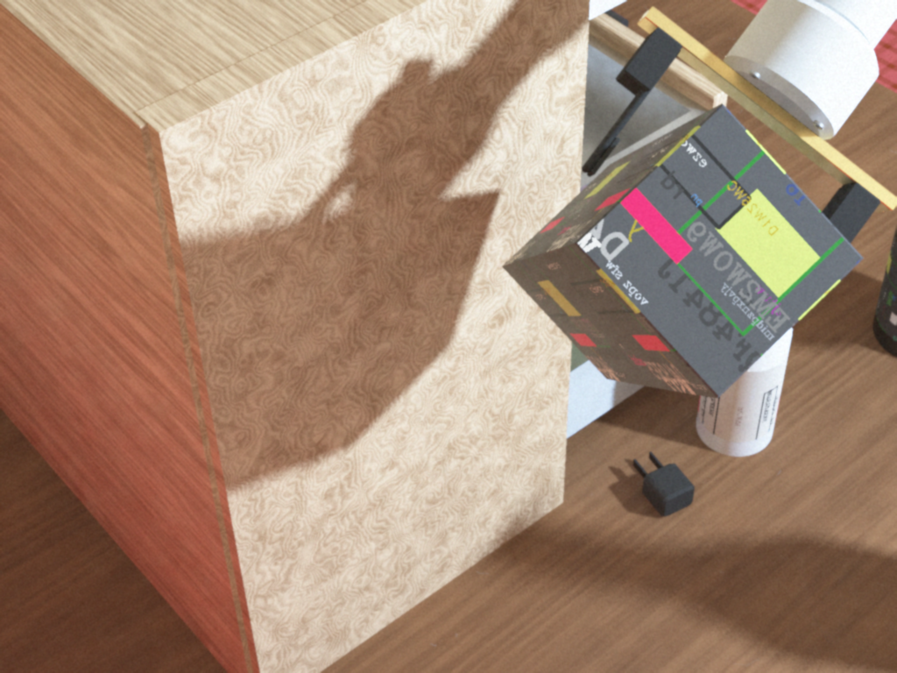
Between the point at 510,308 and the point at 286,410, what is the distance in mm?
152

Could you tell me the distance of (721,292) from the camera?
57.9 cm

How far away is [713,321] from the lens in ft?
1.900

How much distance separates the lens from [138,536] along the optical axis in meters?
0.996

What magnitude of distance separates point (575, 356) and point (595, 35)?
23.2 cm

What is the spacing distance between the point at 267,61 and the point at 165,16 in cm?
5.9

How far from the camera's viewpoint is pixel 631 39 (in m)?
1.004

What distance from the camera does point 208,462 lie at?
806mm

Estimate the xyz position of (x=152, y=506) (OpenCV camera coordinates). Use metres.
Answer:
(-0.171, 0.098, 0.932)

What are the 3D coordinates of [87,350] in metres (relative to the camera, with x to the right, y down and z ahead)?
(-0.198, 0.007, 0.881)

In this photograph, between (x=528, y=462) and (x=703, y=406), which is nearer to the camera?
(x=528, y=462)

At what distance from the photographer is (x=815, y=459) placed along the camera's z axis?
1092 millimetres

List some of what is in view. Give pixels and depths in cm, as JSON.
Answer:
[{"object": "plug", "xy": [666, 486], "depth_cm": 105.0}]

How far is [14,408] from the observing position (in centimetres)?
110.2

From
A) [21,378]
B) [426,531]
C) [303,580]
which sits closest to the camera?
[303,580]

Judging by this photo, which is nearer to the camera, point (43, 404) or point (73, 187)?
point (73, 187)

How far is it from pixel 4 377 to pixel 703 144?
2.100ft

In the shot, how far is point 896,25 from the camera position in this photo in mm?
2862
